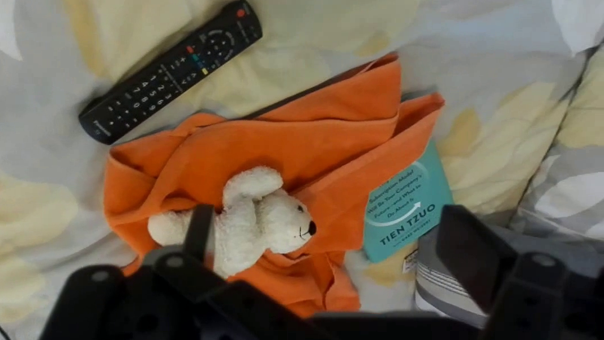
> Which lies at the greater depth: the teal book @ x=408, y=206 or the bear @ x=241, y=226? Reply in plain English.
It would be the teal book.
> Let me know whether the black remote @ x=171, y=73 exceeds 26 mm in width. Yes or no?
yes
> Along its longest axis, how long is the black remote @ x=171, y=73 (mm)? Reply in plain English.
218 mm end to end.
